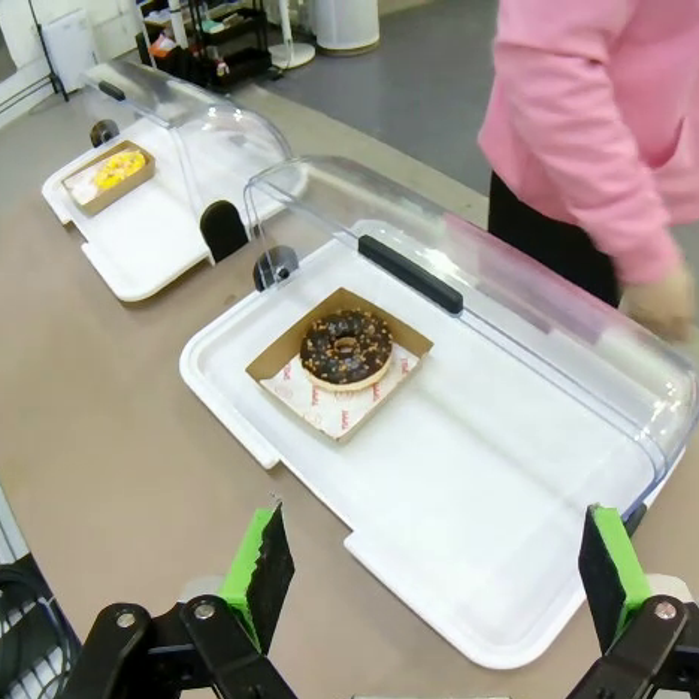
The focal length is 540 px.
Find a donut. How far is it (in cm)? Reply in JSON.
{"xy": [348, 344], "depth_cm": 53.8}
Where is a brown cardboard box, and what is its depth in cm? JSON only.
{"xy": [278, 354], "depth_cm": 53.8}
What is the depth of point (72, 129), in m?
2.43
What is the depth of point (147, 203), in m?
0.72
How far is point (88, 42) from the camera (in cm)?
258.0
